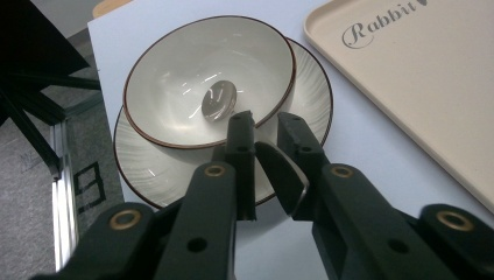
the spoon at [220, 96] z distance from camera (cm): 20.9
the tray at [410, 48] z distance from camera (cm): 23.2
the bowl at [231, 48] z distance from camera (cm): 20.2
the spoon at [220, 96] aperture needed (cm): 2.7
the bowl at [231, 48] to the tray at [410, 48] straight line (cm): 16.7
